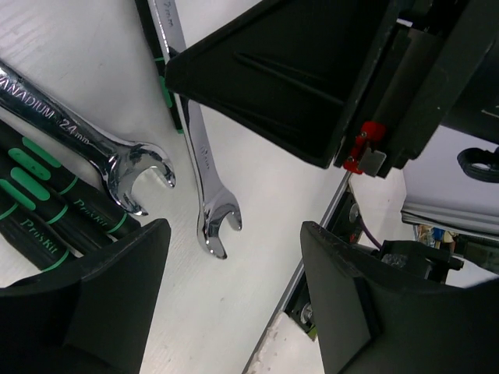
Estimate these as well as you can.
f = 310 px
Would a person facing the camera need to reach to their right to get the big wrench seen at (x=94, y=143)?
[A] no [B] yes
B
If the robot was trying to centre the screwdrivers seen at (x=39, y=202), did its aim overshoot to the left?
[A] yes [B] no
B
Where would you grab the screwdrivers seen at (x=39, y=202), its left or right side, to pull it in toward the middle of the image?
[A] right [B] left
A
